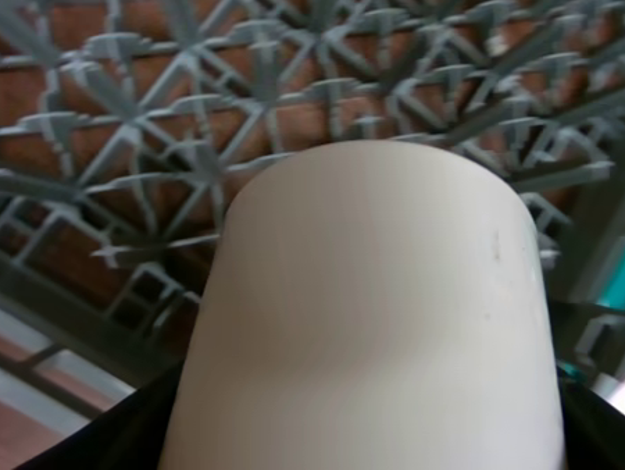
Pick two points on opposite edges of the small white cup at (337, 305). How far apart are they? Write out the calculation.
True span ≈ 6.4 cm
Endpoints: (200, 305), (546, 305)
Span in pixels = 546 − 200 = 346 px
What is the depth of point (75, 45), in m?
0.244
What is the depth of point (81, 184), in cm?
24.2
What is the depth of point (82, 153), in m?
0.250
